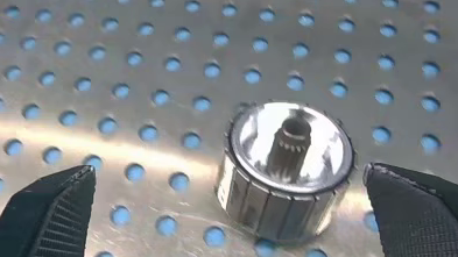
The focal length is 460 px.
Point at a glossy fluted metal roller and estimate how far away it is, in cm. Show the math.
Pixel: (286, 165)
Opposite edges: (224, 150), (342, 192)
Size in pixels = √((342 − 224)² + (192 − 150)²) = 125 px
Physical size ≈ 3.6 cm
Distance = focal length × physical size ÷ size in pixels = 460 × 3.6 ÷ 125 = 13.2 cm
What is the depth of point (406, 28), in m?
0.19
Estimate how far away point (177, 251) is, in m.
0.15
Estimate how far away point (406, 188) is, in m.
0.09
